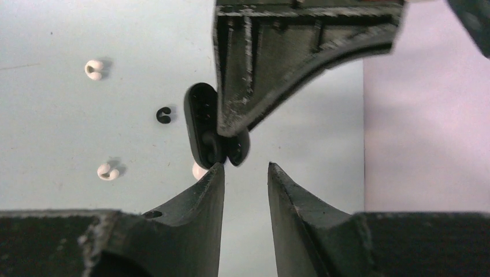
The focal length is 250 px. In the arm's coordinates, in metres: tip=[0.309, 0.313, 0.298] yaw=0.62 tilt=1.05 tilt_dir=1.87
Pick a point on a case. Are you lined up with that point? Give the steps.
Case: at (203, 122)
Going straight down, the gripper lands at: (163, 162)
Offset right in the picture ≈ -0.012 m (measured in the arm's xy plane; from this camera angle, the point appears right of the landing spot)
Offset up in the picture ≈ 0.033 m
Picture right, in the arm's axes = (cos(yaw), sin(yaw)) = (cos(0.62), sin(0.62)) = (0.814, 0.581)
Picture up, in the arm's axes = (-sin(yaw), cos(yaw)) = (-0.581, 0.814)
Move = offset right · picture right + offset up · picture up = -0.012 · (0.814, 0.581) + 0.033 · (-0.581, 0.814) = (-0.029, 0.020) m
Target = tip + move = (0.309, 0.313) + (-0.029, 0.020) = (0.280, 0.333) m
Distance to move = √((-0.029)² + 0.020²) = 0.035 m
Lined up (within 0.02 m)? 0.035 ≥ 0.02, so no
